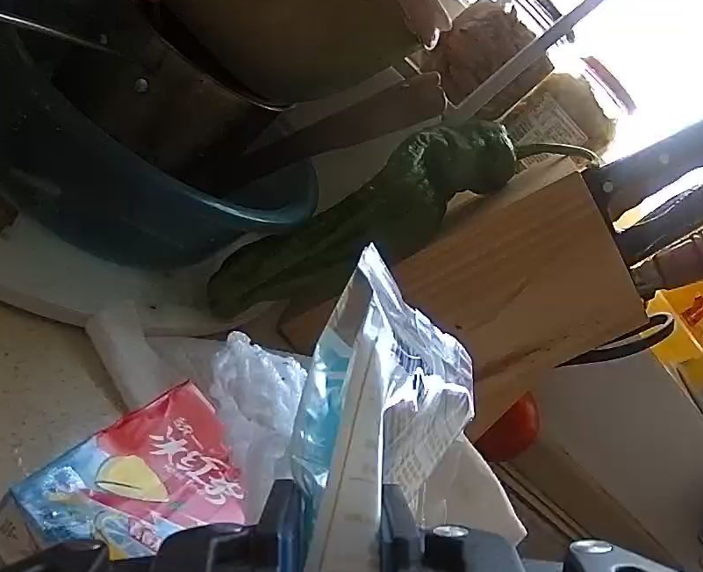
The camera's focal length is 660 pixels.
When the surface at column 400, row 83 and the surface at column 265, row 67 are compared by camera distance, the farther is the surface at column 400, row 83.
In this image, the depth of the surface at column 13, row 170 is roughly 292mm.
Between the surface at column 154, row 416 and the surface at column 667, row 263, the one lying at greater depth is the surface at column 667, row 263.
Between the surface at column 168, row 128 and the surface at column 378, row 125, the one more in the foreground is the surface at column 168, row 128.
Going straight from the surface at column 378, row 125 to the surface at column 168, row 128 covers 136mm.
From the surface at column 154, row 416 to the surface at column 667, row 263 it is 309mm.
